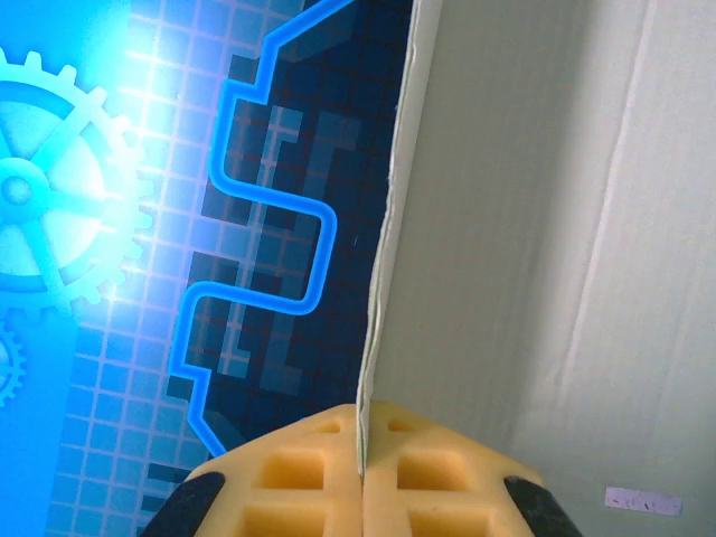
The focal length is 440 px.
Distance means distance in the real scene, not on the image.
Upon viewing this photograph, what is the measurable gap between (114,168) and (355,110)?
0.886ft

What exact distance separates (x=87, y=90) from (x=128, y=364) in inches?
12.03

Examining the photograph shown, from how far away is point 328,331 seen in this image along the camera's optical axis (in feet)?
1.657

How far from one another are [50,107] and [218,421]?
39.3 cm

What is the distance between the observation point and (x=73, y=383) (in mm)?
504

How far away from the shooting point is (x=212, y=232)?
48.5cm

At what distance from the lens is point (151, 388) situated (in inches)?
20.03

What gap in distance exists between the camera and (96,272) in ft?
1.599

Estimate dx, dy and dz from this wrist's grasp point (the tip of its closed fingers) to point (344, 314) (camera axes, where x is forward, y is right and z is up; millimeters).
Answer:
(410, -17, -20)

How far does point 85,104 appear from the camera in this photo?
18.16 inches

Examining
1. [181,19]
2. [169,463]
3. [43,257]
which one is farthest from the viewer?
[169,463]

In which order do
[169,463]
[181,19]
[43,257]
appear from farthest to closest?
[169,463] > [43,257] > [181,19]

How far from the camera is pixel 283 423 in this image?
1.704 ft

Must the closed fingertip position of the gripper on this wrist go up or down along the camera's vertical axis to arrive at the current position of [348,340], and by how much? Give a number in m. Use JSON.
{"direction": "down", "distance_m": 0.050}

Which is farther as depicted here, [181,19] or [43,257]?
[43,257]

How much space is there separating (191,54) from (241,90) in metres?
0.063

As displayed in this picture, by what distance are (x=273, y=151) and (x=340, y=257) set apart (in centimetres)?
13.8

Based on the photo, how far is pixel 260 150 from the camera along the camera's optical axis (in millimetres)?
474

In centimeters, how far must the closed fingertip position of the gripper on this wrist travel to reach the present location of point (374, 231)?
40.4

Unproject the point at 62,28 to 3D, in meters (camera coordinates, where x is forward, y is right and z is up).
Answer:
(0.449, -0.308, 0.249)

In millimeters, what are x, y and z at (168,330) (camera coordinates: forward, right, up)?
(499, -218, -72)

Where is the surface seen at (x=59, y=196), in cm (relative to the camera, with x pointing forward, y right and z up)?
(47.4, -32.8, 7.9)

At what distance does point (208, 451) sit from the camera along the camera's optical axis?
0.522 m

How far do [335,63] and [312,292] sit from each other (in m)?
0.251

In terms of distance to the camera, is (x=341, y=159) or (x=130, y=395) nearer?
(x=341, y=159)
